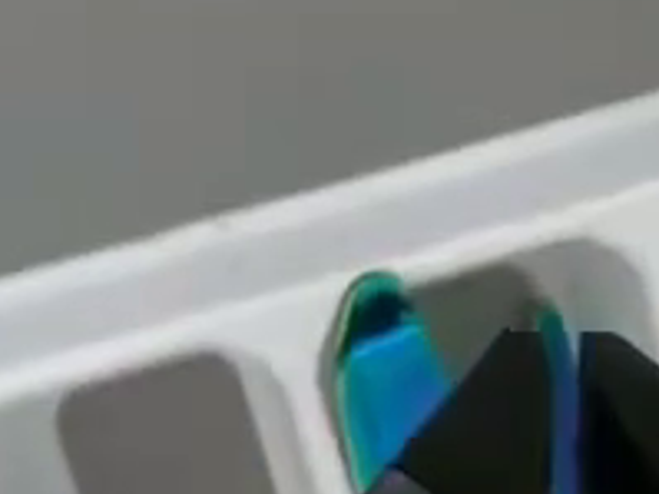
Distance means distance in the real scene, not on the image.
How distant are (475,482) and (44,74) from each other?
0.475ft

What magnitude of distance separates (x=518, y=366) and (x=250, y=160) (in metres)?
0.111

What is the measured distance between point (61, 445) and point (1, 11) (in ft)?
0.253

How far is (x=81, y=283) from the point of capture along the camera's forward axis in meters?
0.199

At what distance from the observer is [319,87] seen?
0.650 ft

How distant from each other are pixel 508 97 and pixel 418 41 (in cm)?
2.0

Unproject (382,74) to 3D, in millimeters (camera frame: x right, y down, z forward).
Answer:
(10, -32, 198)

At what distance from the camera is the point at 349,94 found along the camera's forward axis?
198mm

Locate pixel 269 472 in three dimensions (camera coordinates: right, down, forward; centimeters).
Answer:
(-1.0, 4.1, 20.3)

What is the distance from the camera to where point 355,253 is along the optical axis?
0.643 ft

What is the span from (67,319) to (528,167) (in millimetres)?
88

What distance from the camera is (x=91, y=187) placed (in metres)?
0.199

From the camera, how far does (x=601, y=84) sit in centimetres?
20.0

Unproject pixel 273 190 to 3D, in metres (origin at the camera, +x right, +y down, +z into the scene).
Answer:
(-0.010, -0.010, 0.200)

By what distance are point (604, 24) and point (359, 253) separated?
2.51 inches

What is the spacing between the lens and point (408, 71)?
198mm

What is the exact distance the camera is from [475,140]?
0.658 ft

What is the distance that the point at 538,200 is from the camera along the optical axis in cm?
19.9
